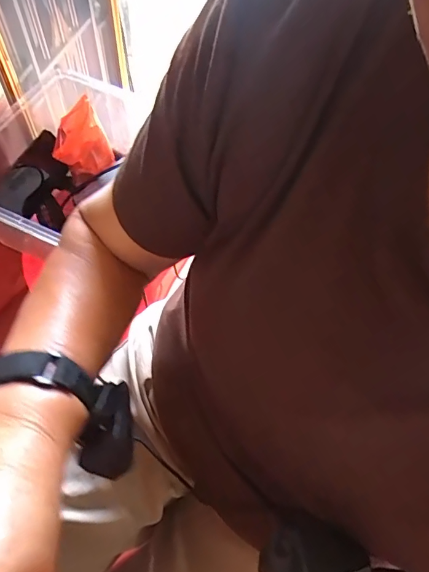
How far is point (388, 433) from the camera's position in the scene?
0.698ft

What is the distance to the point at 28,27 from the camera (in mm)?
699

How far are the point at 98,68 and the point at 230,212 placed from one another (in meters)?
0.786

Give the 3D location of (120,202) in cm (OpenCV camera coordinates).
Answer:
(-6.8, -6.0, 30.1)

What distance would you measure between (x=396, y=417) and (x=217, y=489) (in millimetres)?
215

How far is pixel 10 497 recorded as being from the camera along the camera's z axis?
0.196m

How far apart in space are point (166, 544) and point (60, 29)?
2.783ft

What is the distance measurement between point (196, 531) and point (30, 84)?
724 mm

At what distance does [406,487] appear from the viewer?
0.214 m

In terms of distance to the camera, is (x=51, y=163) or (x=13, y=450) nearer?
(x=13, y=450)

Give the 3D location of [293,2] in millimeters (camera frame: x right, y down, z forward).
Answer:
(35, -125, 185)

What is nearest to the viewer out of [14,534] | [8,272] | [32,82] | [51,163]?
[14,534]

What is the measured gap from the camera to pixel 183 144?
241 millimetres

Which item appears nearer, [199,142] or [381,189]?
[381,189]

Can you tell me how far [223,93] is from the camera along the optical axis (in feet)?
0.693

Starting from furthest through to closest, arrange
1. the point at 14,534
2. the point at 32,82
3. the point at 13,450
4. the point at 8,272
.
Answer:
the point at 8,272 → the point at 32,82 → the point at 13,450 → the point at 14,534

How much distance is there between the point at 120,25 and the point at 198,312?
93.0 cm

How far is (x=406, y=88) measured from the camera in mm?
169

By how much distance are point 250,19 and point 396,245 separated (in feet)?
0.412

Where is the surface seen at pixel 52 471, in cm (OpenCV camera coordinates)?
(-8.5, 9.7, 21.9)

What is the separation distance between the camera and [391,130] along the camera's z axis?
176 mm

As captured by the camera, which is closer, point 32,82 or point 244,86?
point 244,86

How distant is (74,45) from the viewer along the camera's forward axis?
790mm
